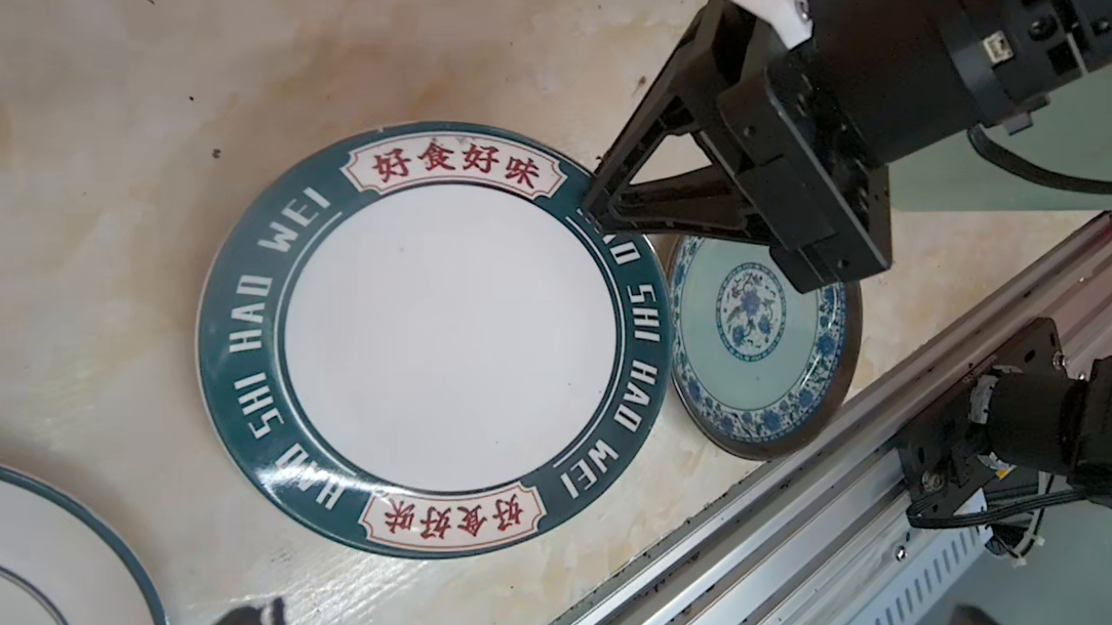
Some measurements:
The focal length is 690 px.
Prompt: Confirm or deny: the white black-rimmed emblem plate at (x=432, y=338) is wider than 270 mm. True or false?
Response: False.

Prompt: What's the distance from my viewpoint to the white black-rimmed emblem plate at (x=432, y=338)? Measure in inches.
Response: Looks like 11.4 in.

